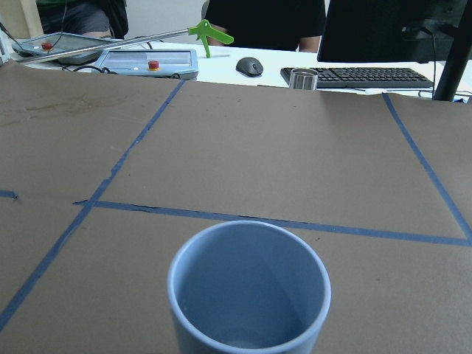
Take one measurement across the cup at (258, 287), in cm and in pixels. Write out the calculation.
Physical size ≈ 7.6 cm
Endpoints: (167, 287), (330, 287)
Size in the image = 330 − 167 = 163 px
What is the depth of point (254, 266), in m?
0.207
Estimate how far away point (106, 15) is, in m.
1.567
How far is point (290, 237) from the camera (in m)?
0.187
